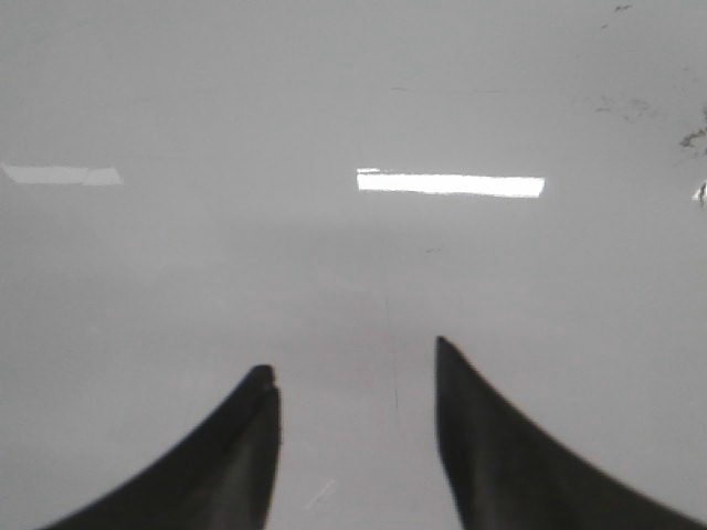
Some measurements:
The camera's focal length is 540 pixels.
1. Camera-to-pixel (229, 133) range?
approximately 13.6 in
2. What's the range from the camera to pixel (140, 154)?
approximately 13.9 in
3. depth from camera for pixel (225, 195)
approximately 13.7 in
4. Tell me how far into the scene pixel (516, 75) sits, measured from the camera.
approximately 12.7 in
5. Estimate depth: pixel (697, 162).
approximately 12.4 in
6. What is the true 3D distance from pixel (387, 473) to pixel (697, 162)?
approximately 10.4 in
7. For this image, determine the depth of pixel (418, 61).
approximately 13.0 in
